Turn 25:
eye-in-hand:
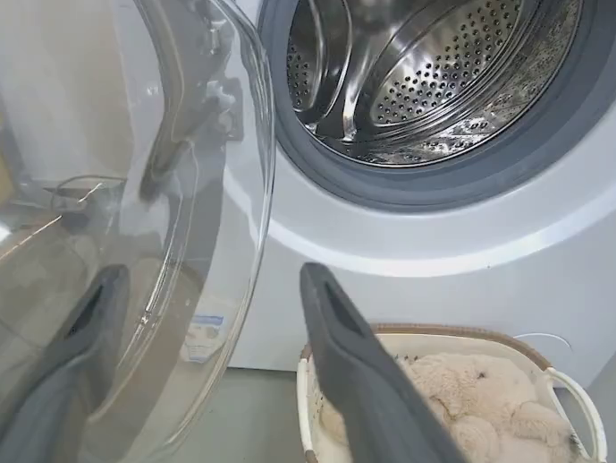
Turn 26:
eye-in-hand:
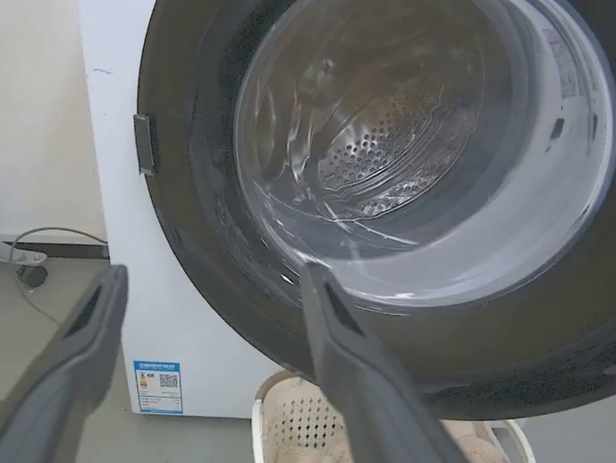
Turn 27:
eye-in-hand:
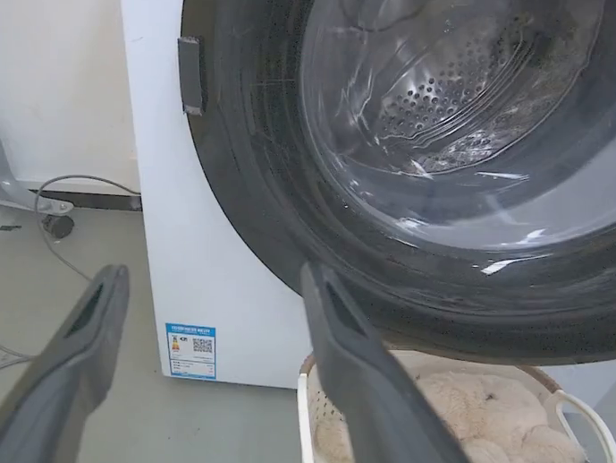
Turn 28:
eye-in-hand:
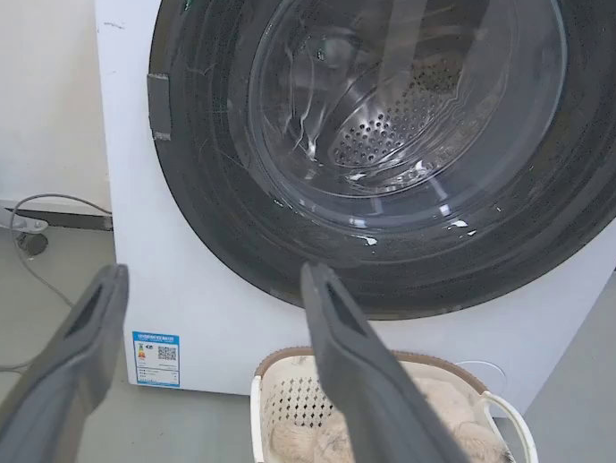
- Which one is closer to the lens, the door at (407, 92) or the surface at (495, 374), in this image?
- Looks like the door at (407, 92).
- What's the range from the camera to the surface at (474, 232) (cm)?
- The surface at (474, 232) sits about 53.7 cm away.
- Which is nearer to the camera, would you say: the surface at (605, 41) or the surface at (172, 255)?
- The surface at (605, 41) is nearer the lens.
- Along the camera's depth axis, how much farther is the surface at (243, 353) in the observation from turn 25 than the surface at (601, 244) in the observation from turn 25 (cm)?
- By about 12.0 cm.
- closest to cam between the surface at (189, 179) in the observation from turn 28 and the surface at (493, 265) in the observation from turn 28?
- That would be the surface at (189, 179) in the observation from turn 28.
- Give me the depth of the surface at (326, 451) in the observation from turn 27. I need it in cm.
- Around 57.2 cm.
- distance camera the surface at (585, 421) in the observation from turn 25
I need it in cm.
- Close to 49.4 cm.
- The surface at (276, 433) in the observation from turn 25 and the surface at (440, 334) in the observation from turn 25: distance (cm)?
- They're about 26.6 cm apart.
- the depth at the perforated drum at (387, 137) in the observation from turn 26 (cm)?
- 53.5 cm, roughly.
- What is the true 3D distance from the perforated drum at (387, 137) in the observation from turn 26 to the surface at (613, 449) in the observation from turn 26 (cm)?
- Approximately 62.5 cm.
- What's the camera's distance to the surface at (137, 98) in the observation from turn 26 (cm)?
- The surface at (137, 98) in the observation from turn 26 sits about 41.5 cm away.
